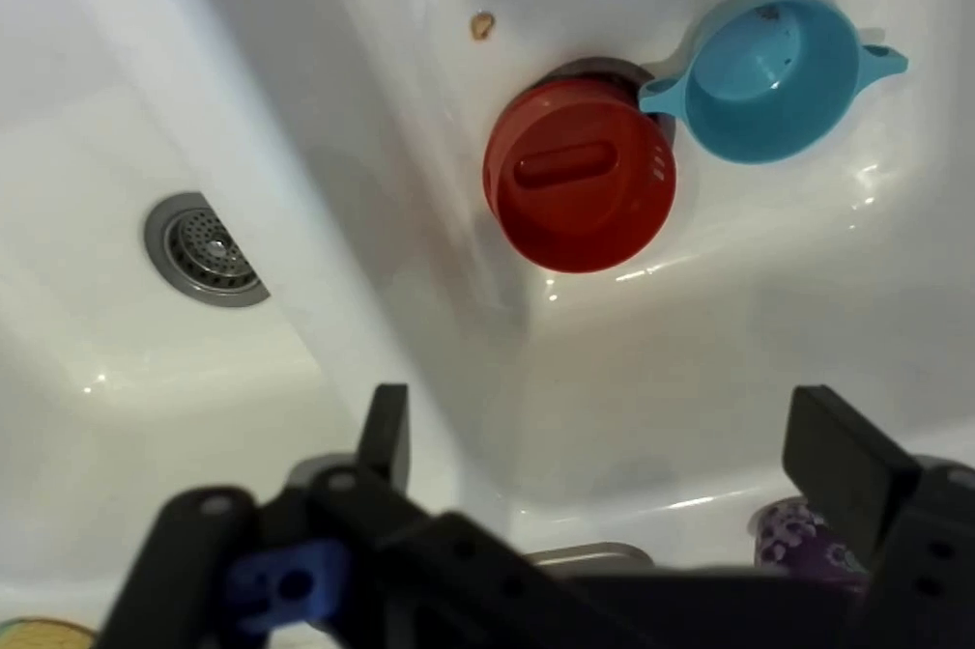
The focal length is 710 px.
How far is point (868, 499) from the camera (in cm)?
12.9
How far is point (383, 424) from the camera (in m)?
0.14
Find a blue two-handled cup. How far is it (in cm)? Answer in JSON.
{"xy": [772, 77], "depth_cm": 45.1}
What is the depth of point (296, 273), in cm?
37.5
